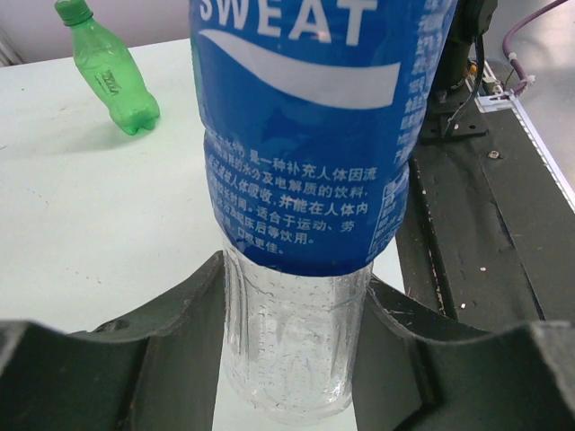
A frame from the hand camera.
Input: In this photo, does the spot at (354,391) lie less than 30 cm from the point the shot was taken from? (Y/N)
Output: Y
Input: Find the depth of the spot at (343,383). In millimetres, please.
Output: 127 mm from the camera.
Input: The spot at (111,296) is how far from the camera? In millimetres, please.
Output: Somewhere near 326 mm.
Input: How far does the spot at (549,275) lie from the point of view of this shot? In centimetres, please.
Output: Roughly 27.0 cm.
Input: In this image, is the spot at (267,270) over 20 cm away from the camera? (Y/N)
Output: N
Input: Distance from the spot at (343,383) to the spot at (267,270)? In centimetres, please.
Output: It comes to 6.6 cm.
